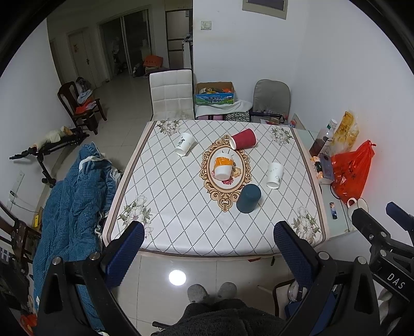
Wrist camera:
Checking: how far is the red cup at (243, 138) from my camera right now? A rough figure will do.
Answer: It's about 69 centimetres away.
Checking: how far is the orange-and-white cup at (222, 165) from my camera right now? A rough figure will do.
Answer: It's about 60 centimetres away.
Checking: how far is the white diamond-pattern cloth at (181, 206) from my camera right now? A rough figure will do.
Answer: It's about 56 centimetres away.
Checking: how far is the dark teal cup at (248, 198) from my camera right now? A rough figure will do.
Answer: It's about 48 centimetres away.
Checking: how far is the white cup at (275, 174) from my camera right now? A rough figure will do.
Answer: It's about 59 centimetres away.
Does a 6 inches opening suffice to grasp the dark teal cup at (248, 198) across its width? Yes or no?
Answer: Yes
